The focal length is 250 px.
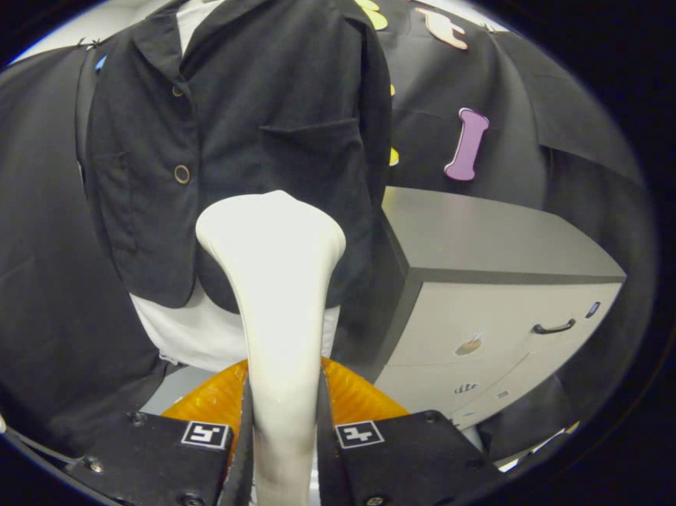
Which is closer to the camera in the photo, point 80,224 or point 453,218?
point 453,218

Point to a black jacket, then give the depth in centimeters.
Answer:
(242, 134), 20.8 centimeters

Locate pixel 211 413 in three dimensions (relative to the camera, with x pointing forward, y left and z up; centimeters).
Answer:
(6.8, 4.6, -7.4)

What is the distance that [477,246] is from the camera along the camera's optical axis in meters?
0.252

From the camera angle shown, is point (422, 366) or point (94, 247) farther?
point (94, 247)

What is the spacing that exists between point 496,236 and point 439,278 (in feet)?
0.524

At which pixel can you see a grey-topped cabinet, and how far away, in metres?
(483, 242), 0.264 metres

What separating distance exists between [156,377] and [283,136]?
147.2 cm

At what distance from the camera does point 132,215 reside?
8.80 inches

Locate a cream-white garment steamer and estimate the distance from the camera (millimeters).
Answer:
(273, 287), 118 millimeters

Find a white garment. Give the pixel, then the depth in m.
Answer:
[188, 334], 0.313 m

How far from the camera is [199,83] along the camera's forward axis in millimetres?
173

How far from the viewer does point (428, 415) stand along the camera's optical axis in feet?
0.224

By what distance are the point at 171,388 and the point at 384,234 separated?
1.379 meters

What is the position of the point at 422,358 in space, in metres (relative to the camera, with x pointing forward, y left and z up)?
(0.266, -0.109, -0.143)

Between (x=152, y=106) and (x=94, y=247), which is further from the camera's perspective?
(x=94, y=247)

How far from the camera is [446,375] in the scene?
0.981 feet

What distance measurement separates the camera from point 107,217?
0.222 meters

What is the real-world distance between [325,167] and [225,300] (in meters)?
0.213

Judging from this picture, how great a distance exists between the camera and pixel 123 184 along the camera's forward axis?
205mm

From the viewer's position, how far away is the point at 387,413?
80 mm
